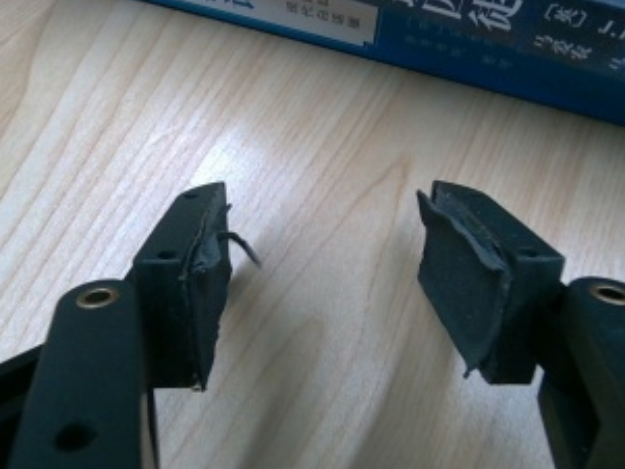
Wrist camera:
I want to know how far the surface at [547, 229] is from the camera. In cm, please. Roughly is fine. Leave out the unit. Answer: 11
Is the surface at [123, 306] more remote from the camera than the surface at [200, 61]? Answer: Nope.
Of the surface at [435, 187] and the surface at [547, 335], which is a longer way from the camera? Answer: surface at [435, 187]
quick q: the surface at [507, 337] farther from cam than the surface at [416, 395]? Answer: Nope.
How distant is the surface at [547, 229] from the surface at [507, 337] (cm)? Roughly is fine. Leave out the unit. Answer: 5
